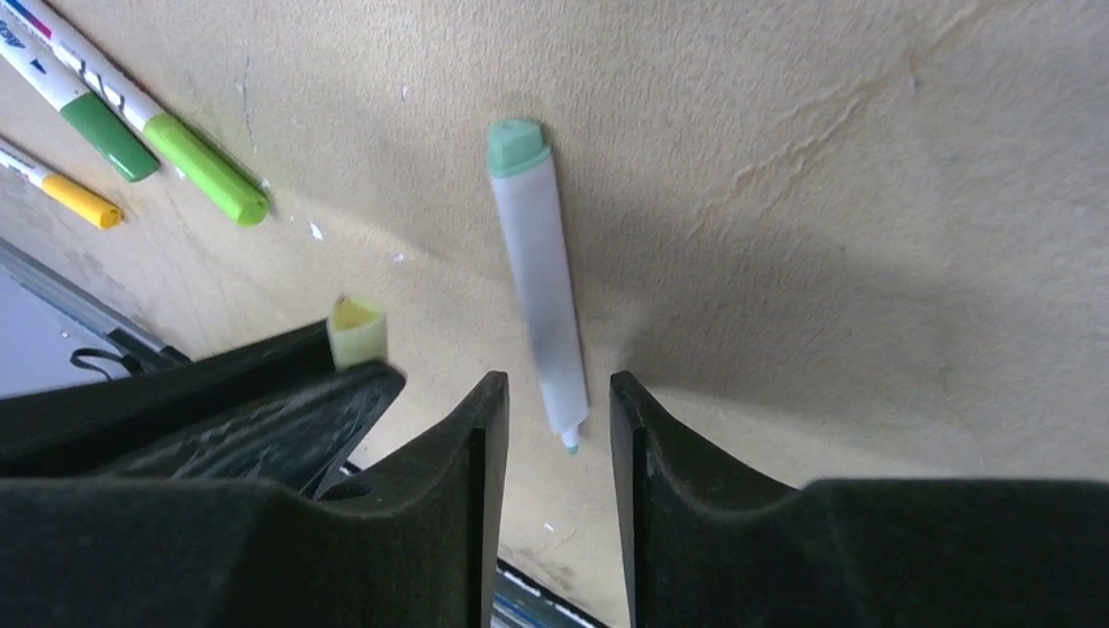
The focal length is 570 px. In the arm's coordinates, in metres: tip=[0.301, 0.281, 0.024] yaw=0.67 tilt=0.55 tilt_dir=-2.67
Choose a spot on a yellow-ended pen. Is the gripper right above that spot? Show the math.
Yellow-ended pen: pixel (63, 190)
Spot straight below the gripper: (568, 369)
Offset right in the picture ≈ -0.283 m
Offset up in the picture ≈ -0.031 m (as if seen from straight overhead; perspective puts the point's pixel above the landing spot)
Picture right, in the arm's axes = (cos(yaw), sin(yaw)) = (cos(0.67), sin(0.67)) = (0.784, 0.621)
Picture up, in the arm's axes = (-sin(yaw), cos(yaw)) = (-0.621, 0.784)
Move = offset right · picture right + offset up · picture up = -0.283 · (0.784, 0.621) + (-0.031) · (-0.621, 0.784) = (-0.203, -0.200) m
Target = tip + move = (0.301, 0.281) + (-0.203, -0.200) = (0.098, 0.081) m
Length of the move = √((-0.203)² + (-0.200)²) = 0.285 m
Lined up (within 0.02 m)? 0.285 ≥ 0.02, so no
